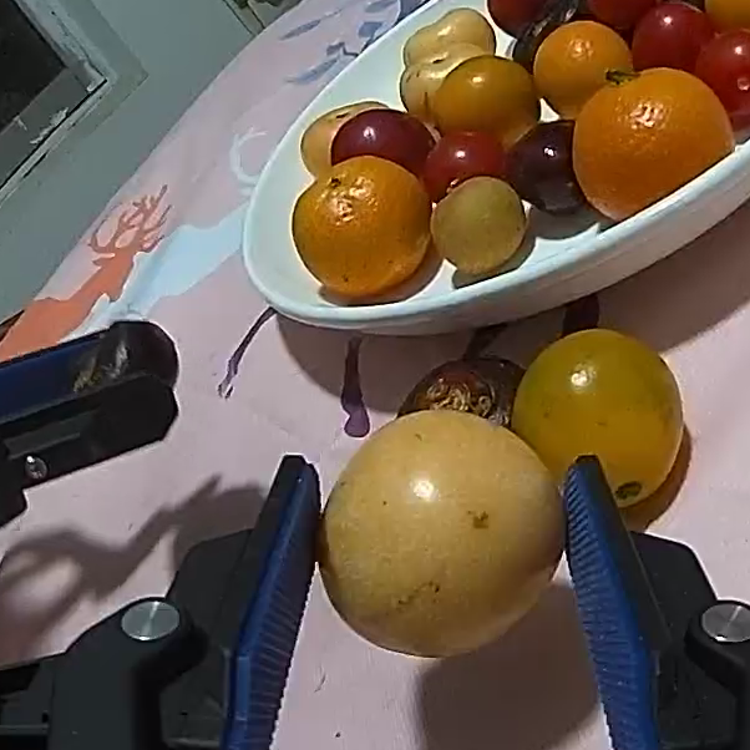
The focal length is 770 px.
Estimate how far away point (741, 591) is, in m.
0.13
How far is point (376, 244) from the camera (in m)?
0.24
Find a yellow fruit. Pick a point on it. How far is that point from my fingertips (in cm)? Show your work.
Where the fingertips would meet: at (451, 494), depth ≈ 12.9 cm
Yellow fruit: at (440, 530), depth ≈ 10.3 cm
Forward = object depth - fingertip depth = 10.3 - 12.9 = -2.6 cm
Right of the fingertips ≈ -0.2 cm
Down from the fingertips ≈ -0.2 cm
Total distance = sqrt(forward^2 + right^2 + down^2) = sqrt((-2.6)^2 + (-0.2)^2 + (-0.2)^2) = 2.6 cm
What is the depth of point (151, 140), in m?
1.49
